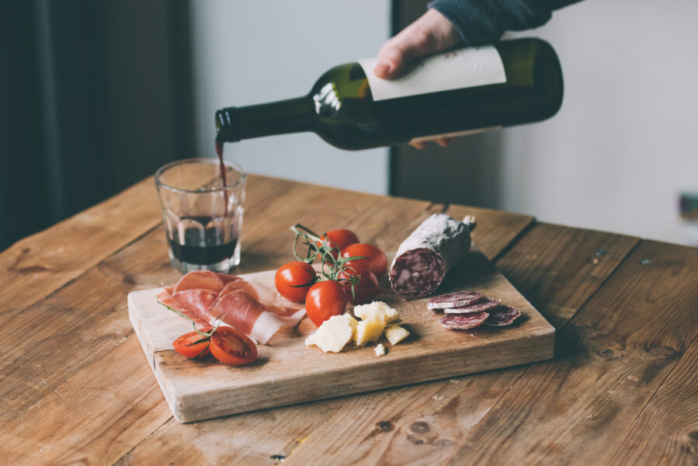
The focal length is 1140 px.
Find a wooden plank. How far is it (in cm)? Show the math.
Location: (340, 369)
Endpoints: (157, 372), (551, 328)
Span in the image = √((551 - 157)² + (372 - 328)²) = 396 px
True span ≈ 31.1 cm
Distance from the camera = focal length · true span / span in the image = 1140 · 31.1 / 396 = 89.5 cm
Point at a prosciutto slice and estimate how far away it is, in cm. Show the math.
Location: (232, 303)
Endpoints: (165, 289), (300, 318)
Span in the image = √((300 - 165)² + (318 - 289)²) = 138 px
True span ≈ 11.4 cm
Distance from the camera = focal length · true span / span in the image = 1140 · 11.4 / 138 = 94.2 cm
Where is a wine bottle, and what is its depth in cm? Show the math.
Location: (414, 99)
Endpoints: (216, 126), (560, 75)
Span in the image = √((560 - 216)² + (126 - 75)²) = 348 px
True span ≈ 30.9 cm
Distance from the camera = focal length · true span / span in the image = 1140 · 30.9 / 348 = 101.2 cm
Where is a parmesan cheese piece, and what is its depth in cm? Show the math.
Location: (333, 333)
Endpoints: (306, 346), (355, 320)
Span in the image = √((355 - 306)² + (346 - 320)²) = 55 px
True span ≈ 4.4 cm
Distance from the camera = focal length · true span / span in the image = 1140 · 4.4 / 55 = 91.2 cm
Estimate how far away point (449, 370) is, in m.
0.902
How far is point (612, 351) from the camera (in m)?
0.936
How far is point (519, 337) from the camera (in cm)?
90.8
